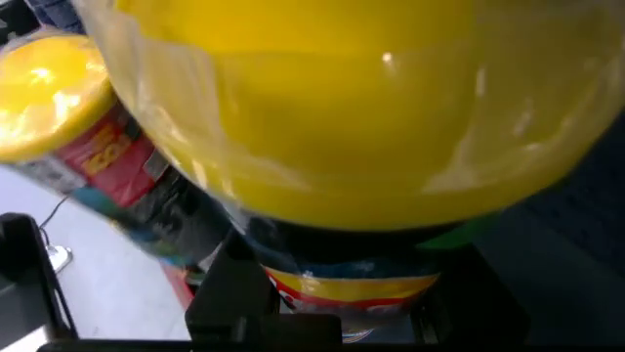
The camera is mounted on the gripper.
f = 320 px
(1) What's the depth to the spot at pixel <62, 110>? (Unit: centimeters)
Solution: roughly 11.2 centimeters
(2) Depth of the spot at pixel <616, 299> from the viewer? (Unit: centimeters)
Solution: roughly 25.8 centimeters
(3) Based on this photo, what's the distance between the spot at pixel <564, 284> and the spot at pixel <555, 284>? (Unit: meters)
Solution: roughly 0.008 meters
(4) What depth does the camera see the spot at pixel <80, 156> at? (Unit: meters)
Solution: roughly 0.122 meters
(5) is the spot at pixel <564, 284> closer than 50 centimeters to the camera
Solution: yes
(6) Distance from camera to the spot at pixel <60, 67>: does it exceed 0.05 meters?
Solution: yes
